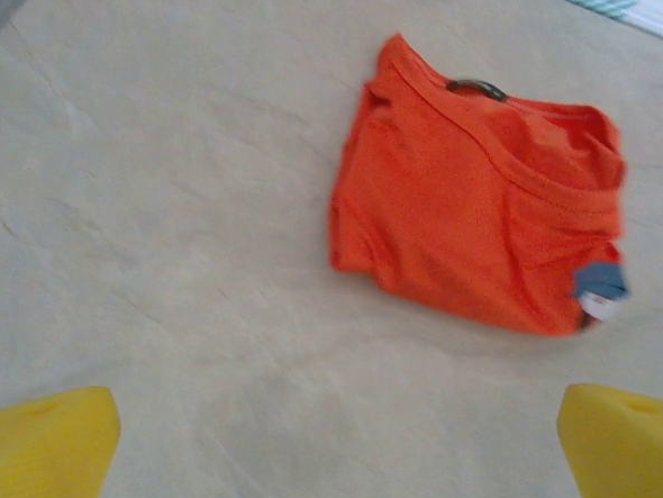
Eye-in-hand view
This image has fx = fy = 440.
Estimate the camera's range to point (259, 296). In inches, please. Roughly is fine. -> 11 in
Which one is closer to the lens, the collar at (479, 137) or point (209, 462), in this image? -> point (209, 462)
Report the depth value at the label at (601, 287). In inches, please. Roughly is fine. -> 11 in
What's the camera-distance offset of point (626, 130) beyond point (381, 301) in inches? Roughly is fine. -> 3 in
